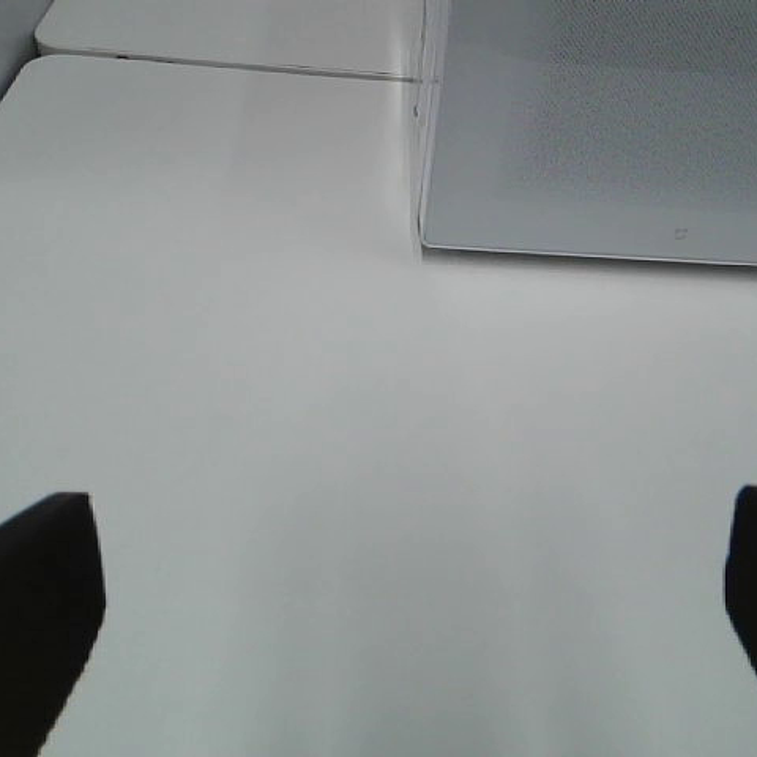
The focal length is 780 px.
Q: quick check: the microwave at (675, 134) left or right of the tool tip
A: Hmm, right.
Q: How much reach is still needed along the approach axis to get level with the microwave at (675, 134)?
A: 0.364 m from the fingertips.
